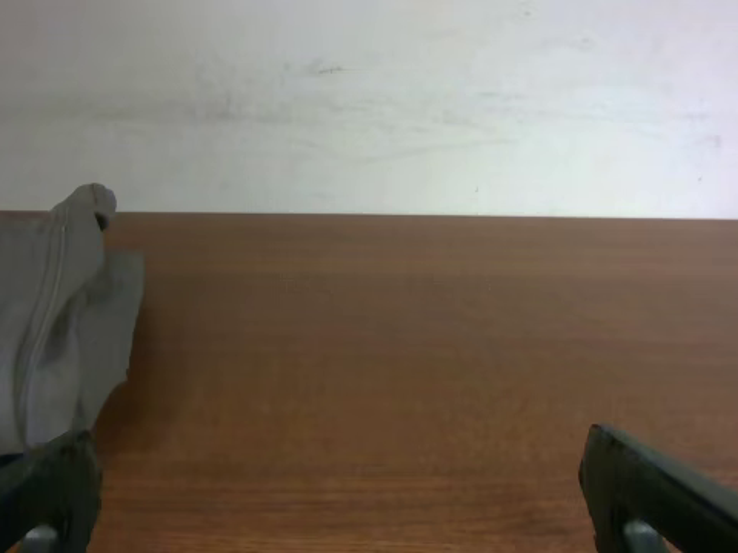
Query: Find the depth of pixel (126, 440).
Result: Pixel (126, 440) appears at a camera distance of 30.9cm.
Query: Pixel (203, 421) is how far from the camera?
Result: Measured from the camera, pixel (203, 421) is 32.6cm away.
Query: What is the distance between the camera and pixel (545, 225)?
Result: The camera depth at pixel (545, 225) is 61.4cm.
Query: From pixel (472, 472), how far is pixel (600, 29)?
Result: The Euclidean distance from pixel (472, 472) to pixel (600, 29) measures 47.9cm.
Query: What's the z-distance of pixel (472, 472) from the camera?
Result: Relative to the camera, pixel (472, 472) sits at a depth of 30.0cm.
Query: Quick one: depth of pixel (255, 401)?
Result: The camera is separated from pixel (255, 401) by 34.3cm.
